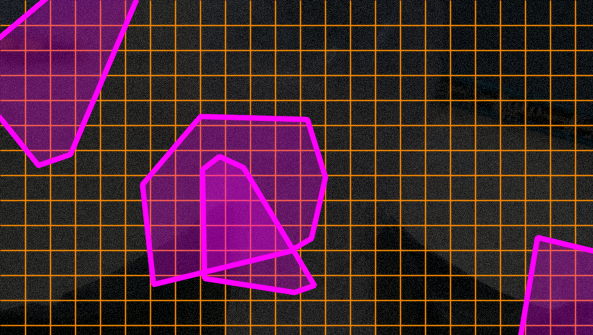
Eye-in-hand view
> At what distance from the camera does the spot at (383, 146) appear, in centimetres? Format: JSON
{"result_cm": 8.4}
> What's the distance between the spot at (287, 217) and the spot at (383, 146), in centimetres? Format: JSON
{"result_cm": 2.6}
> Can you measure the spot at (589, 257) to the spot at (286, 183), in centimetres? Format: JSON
{"result_cm": 34.4}
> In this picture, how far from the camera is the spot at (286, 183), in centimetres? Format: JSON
{"result_cm": 8.8}
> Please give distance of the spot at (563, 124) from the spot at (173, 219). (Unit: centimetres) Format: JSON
{"result_cm": 36.6}
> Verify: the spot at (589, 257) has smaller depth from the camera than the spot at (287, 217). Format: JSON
{"result": false}
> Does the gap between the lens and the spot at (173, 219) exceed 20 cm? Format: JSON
{"result": true}
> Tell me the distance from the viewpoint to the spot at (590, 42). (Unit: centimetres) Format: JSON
{"result_cm": 39.8}
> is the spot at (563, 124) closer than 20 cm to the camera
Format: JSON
{"result": false}
